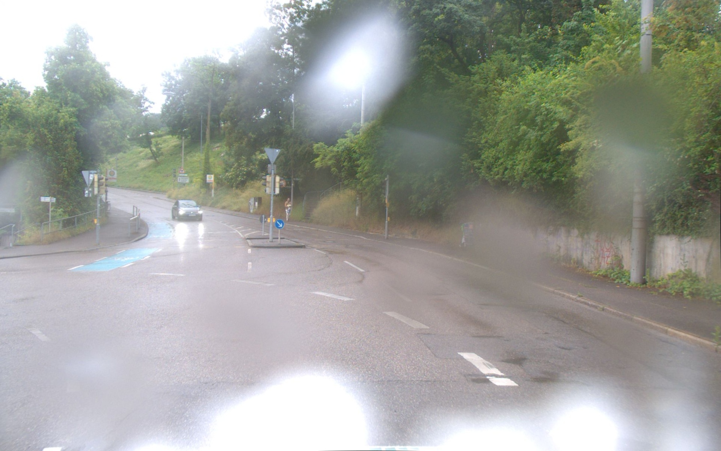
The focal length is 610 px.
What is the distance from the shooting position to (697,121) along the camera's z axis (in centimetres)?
1089

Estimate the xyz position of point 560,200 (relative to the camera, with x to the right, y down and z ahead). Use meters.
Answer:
(6.05, -0.62, 18.88)

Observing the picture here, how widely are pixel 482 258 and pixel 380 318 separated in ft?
40.9

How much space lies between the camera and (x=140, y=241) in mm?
30287

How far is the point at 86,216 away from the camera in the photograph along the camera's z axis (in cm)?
3682

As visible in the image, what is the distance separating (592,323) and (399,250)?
17.0 meters

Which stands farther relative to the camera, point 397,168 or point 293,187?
point 293,187

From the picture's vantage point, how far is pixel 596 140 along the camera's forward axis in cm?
1499

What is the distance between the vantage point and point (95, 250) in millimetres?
26077

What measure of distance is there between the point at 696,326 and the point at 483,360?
4081 millimetres

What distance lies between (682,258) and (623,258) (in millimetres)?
2493

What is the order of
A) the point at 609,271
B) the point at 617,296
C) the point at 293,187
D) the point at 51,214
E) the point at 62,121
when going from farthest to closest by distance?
the point at 293,187 → the point at 62,121 → the point at 51,214 → the point at 609,271 → the point at 617,296

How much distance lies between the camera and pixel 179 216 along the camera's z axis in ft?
150

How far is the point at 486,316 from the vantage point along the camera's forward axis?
10226 mm

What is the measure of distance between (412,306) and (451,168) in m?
14.3

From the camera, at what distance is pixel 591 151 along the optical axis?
1609 cm

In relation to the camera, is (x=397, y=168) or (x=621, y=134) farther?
(x=397, y=168)

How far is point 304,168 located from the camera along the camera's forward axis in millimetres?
56433

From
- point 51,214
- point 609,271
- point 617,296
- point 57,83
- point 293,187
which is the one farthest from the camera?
point 293,187

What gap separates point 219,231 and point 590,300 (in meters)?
27.9

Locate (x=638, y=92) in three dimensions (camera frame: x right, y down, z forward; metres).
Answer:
(5.62, -2.54, 12.54)

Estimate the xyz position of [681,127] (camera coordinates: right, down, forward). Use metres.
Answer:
(5.85, -1.66, 11.25)

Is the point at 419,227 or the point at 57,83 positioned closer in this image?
the point at 419,227
